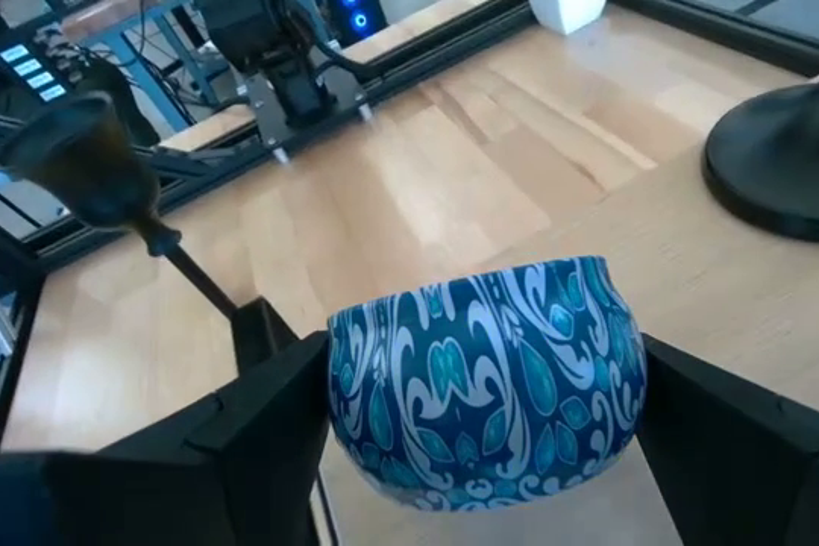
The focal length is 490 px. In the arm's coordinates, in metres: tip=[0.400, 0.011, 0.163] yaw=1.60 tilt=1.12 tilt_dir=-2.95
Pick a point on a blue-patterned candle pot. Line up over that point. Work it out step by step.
Blue-patterned candle pot: pixel (484, 378)
Going straight down, the gripper lands: below the picture
Gap right in the picture: about 0.005 m
Gap up in the picture: about -0.021 m (measured parallel to the ground, though from here the point appears above the landing spot)
Picture right, in the arm's axes = (cos(yaw), sin(yaw)) = (cos(1.60), sin(1.60)) = (-0.029, 1.000)
Picture up, in the arm's axes = (-sin(yaw), cos(yaw)) = (-1.000, -0.029)
Move = gap right * picture right + gap up * picture up = 0.005 * (-0.029, 1.000) + (-0.021) * (-1.000, -0.029) = (0.021, 0.006) m
Goal = tip + move = (0.400, 0.011) + (0.021, 0.006) = (0.421, 0.017) m
Length of the move = sqrt(0.021^2 + 0.006^2) = 0.022 m
Lined up already (within 0.02 m)? 0.022 >= 0.02, so no
